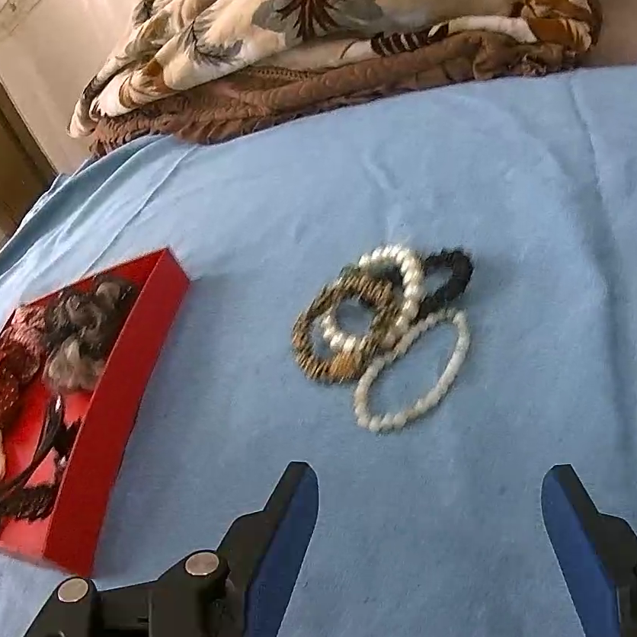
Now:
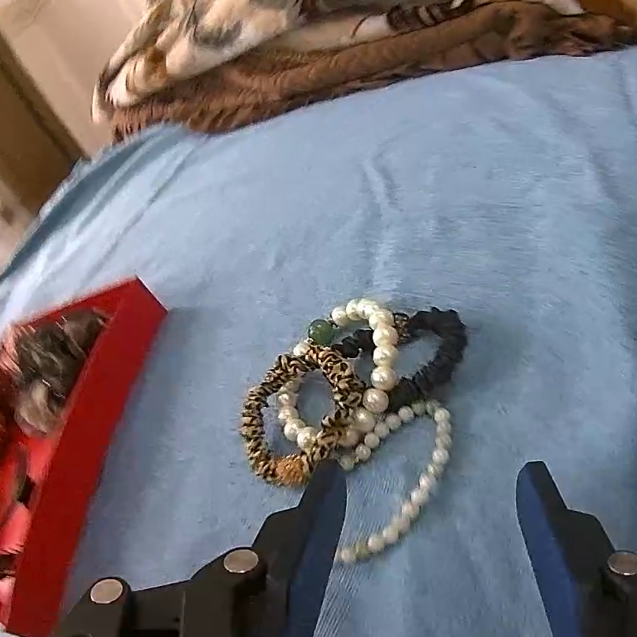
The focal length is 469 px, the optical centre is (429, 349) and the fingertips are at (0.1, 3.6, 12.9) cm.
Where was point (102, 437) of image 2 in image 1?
[138, 384]
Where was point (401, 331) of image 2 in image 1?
[422, 263]
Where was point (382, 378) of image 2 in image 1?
[413, 293]
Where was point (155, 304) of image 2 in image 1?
[181, 273]
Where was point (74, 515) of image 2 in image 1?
[112, 451]
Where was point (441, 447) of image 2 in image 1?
[463, 336]
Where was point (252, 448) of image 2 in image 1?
[304, 357]
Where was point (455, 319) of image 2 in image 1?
[461, 255]
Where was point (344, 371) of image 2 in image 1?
[383, 289]
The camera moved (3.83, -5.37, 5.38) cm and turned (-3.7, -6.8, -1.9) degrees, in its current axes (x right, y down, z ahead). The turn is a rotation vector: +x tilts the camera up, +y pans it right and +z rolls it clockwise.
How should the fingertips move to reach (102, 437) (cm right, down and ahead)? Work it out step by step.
In image 1: (138, 384)
Lens distortion: too large to triangulate
Depth by eye ≈ 22.0 cm
Right of the camera ≈ -18.9 cm
Down from the camera ≈ 5.1 cm
Offset = (right, down, depth) - fingertips = (-18.9, 5.1, 22.0) - (0.1, 3.6, 12.9) = (-19.0, 1.5, 9.1) cm
If I closed now, would that point be between the fingertips? no
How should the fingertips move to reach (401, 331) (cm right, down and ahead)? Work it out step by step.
In image 1: (422, 263)
Lens distortion: small
Corrected for the turn = (422, 263) rotated by (3.7, 6.8, 1.9) degrees = (482, 231)
Parallax in y = 231 - 331 = -100 px
Pixels from centre = 231 - 349 = -118 px
Depth = (focal length * move down - pixels from centre * move ahead) / parallax = (469 * (-5.37) - (-118) * 5.38) / (-100) = (-2518.53 - (-634.84)) / (-100) = -1883.69 / (-100) = 18.8 cm
Right of the camera = (x - centre x) * depth / focal length = (401 - 429) * 18.8 / 469 = -1.1 cm
Down from the camera = (y - centre y) * depth / focal length = (331 - 349) * 18.8 / 469 = -0.7 cm
Offset = (right, down, depth) - fingertips = (-1.1, -0.7, 18.8) - (0.1, 3.6, 12.9) = (-1.2, -4.3, 5.9) cm
If I closed now, would that point be between the fingertips? no
